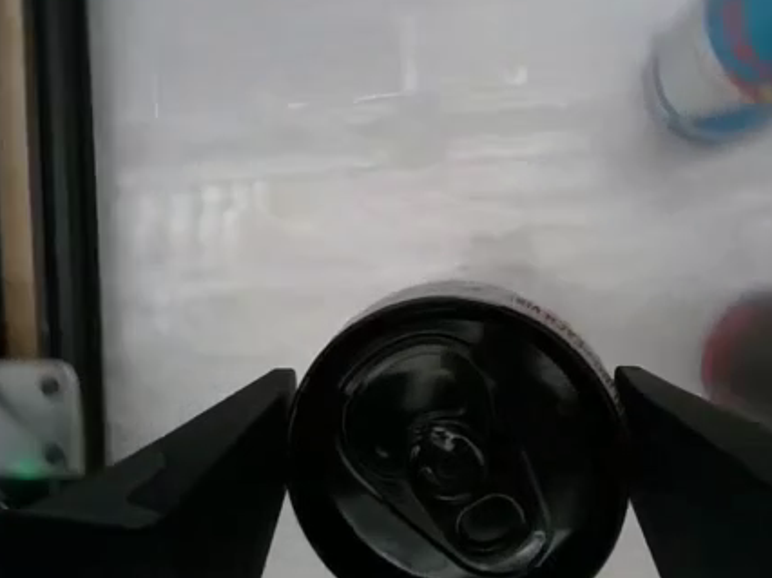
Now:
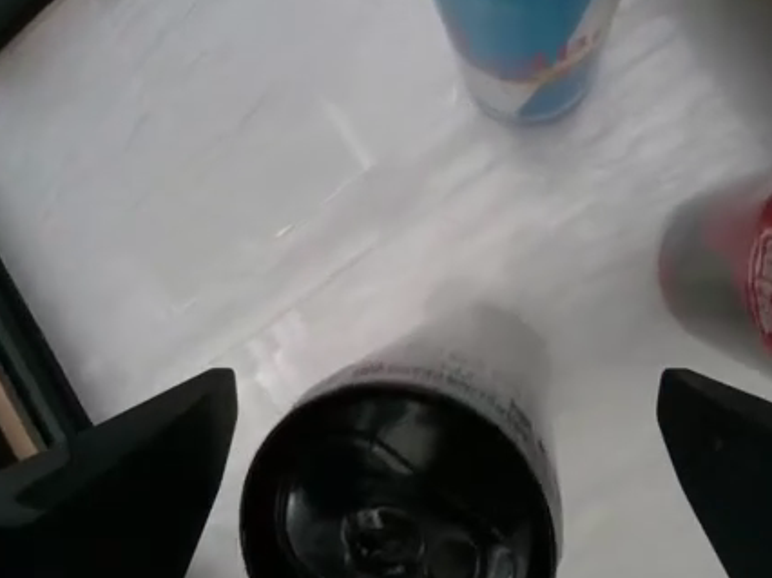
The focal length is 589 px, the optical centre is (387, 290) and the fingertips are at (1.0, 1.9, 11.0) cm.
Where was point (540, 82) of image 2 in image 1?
[752, 100]
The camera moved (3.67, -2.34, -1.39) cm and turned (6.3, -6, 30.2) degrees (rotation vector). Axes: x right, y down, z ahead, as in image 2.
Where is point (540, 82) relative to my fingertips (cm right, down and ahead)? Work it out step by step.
Same point in image 1: (752, 100)
Lens distortion: small
Without the rotation = (752, 100) rotated by (-6.3, 6, -30.2) degrees = (686, -16)
Parallax in x = 686 − 540 = 146 px
Pixels from centre = 686 − 387 = 299 px
Depth = (focal length × move right − pixels from centre × move ahead) / parallax = (589 × 3.67 − 299 × (-1.39)) / 146 = (2161.63 − (-415.61)) / 146 = 2577.24 / 146 = 17.7 cm
Right of the camera = (x − centre x) × depth / focal length = (540 − 387) × 17.7 / 589 = 4.6 cm
Down from the camera = (y − centre y) × depth / focal length = (82 − 290) × 17.7 / 589 = -6.3 cm
Offset = (right, down, depth) − fingertips = (4.6, -6.3, 17.7) − (1.0, 1.9, 11.0) = (3.6, -8.2, 6.7) cm
Is that point where the fingertips would close? no
